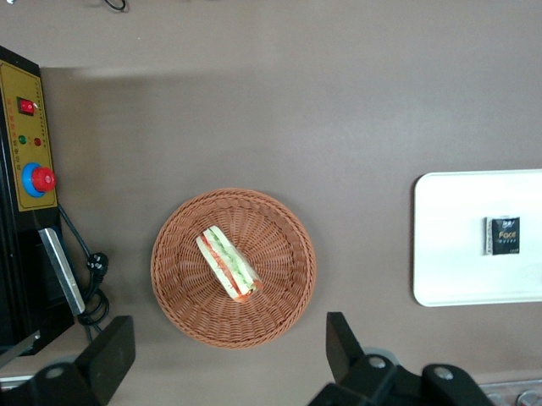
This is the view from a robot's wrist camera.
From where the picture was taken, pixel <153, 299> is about 64 centimetres away.
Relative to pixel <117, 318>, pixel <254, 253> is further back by 49 centimetres.
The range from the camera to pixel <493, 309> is 66 centimetres.
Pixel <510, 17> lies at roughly 61 centimetres from the camera.
